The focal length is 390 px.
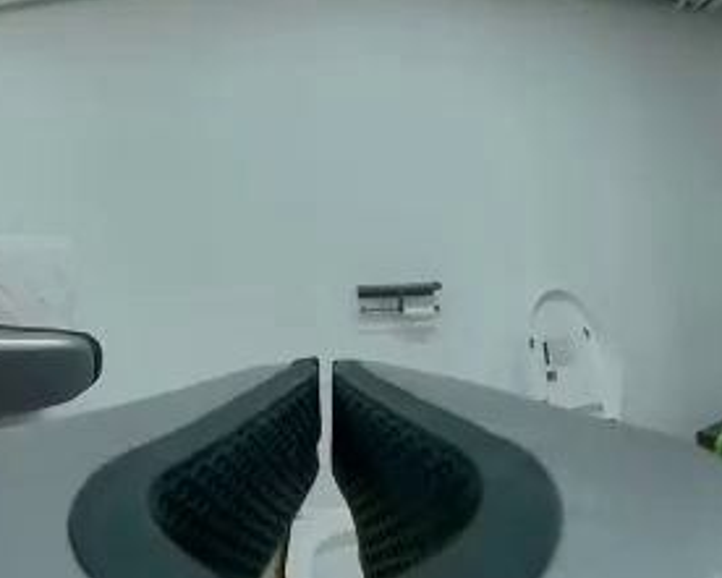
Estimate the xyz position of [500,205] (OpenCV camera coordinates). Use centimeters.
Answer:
(57.0, -31.6, 154.4)

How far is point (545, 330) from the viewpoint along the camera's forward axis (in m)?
1.549

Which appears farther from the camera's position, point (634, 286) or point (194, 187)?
point (634, 286)

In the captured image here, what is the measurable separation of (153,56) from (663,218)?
247.1 cm

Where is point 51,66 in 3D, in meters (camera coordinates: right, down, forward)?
(-1.423, -0.914, 1.273)

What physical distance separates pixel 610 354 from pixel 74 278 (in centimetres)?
219.4

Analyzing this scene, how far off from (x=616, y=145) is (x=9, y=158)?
9.129 feet

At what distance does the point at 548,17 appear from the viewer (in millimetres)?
1551

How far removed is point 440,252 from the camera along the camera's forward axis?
1519 mm

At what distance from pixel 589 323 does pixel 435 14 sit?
59.26 inches

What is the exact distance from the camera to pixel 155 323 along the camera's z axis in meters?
1.411

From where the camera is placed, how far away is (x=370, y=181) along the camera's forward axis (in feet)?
4.832

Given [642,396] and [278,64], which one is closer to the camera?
[278,64]

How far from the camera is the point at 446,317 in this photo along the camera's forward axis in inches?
60.43

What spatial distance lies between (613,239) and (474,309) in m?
0.729

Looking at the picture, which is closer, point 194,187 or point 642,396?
point 194,187

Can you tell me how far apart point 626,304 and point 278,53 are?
1868 mm

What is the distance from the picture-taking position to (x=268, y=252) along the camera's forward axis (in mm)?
1445

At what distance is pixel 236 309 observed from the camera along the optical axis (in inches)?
56.88

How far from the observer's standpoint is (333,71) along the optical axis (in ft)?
4.709

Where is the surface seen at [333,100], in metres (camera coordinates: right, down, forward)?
(-0.103, -0.741, 1.441)
